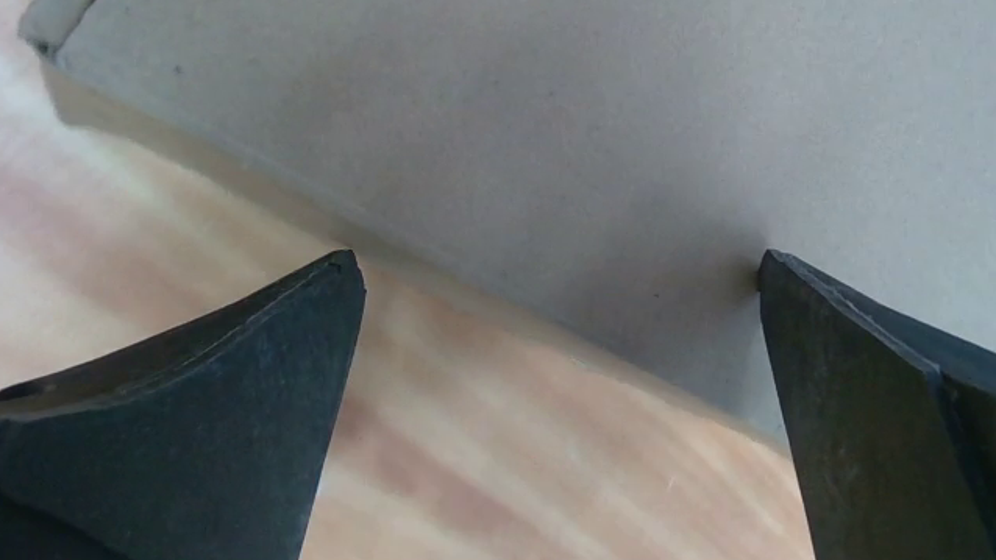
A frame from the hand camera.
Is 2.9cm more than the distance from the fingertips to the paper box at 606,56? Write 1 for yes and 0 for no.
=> 0
